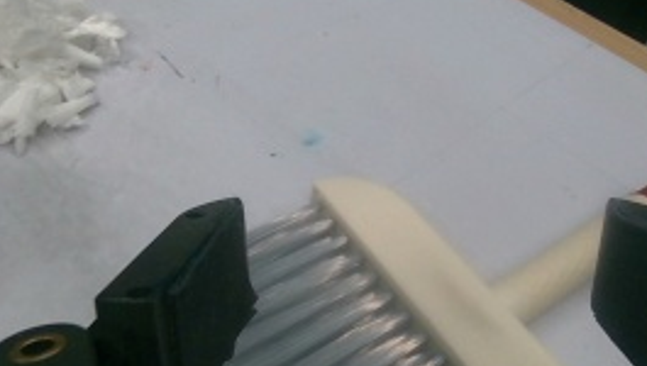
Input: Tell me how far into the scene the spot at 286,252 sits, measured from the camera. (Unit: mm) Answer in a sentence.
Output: The camera is 216 mm from the spot at 286,252.
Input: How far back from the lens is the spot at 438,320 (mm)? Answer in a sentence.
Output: The camera is 200 mm from the spot at 438,320.
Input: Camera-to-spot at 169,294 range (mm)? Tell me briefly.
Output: Somewhere near 70 mm.
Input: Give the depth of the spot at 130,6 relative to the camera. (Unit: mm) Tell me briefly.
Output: Estimated at 325 mm.
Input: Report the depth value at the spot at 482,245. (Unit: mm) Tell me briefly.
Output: Looks like 234 mm.
